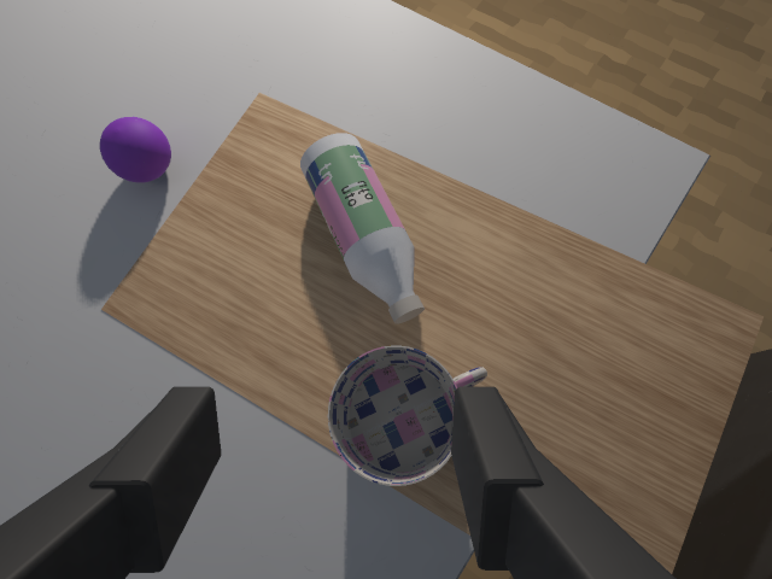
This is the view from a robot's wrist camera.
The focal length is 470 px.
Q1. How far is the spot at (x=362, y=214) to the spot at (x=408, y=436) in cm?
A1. 20.1 cm.

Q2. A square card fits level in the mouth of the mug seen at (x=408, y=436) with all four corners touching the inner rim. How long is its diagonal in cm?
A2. 9.5 cm.

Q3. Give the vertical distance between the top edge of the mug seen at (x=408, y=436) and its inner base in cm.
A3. 8.9 cm.

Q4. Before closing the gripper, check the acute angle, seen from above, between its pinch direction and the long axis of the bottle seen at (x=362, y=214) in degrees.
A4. 65°.

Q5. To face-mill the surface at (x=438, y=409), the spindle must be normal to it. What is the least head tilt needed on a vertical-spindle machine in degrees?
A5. 0°.

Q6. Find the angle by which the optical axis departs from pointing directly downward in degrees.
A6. 18°.

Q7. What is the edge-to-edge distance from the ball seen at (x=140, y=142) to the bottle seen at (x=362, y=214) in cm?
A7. 14.7 cm.

